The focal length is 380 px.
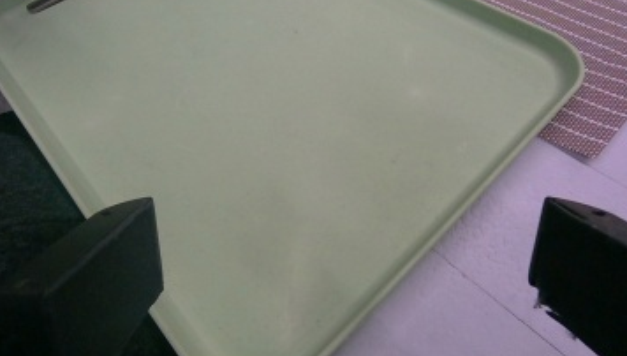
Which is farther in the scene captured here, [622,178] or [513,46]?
[513,46]

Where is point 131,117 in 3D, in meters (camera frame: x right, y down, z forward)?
(-0.117, -0.039, 0.245)

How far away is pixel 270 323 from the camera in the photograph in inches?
6.66

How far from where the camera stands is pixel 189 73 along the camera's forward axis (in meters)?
0.261

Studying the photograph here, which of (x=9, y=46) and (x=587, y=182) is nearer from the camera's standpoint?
(x=587, y=182)

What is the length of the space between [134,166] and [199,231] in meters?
0.063

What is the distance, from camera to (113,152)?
0.230 metres

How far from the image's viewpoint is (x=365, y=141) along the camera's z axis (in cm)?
21.7

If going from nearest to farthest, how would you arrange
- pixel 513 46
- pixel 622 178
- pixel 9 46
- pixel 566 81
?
pixel 622 178 → pixel 566 81 → pixel 513 46 → pixel 9 46

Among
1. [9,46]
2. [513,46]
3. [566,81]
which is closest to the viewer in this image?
[566,81]

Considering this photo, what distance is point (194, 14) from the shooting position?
0.296 m

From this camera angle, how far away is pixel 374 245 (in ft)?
0.604

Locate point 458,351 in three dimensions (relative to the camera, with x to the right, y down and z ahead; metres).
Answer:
(0.061, 0.073, 0.159)

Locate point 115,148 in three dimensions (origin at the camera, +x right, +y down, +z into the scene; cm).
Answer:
(-12.1, -1.8, 23.2)

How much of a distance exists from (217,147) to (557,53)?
20.9 centimetres

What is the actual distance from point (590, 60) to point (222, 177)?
232 millimetres

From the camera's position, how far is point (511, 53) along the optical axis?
0.240 meters

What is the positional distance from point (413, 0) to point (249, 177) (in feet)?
0.582

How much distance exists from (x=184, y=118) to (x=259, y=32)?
3.48 inches

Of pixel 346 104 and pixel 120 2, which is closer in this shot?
pixel 346 104

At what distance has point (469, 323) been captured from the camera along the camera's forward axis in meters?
0.164

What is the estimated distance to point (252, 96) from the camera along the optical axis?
0.244 m

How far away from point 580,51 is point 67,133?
32.7cm
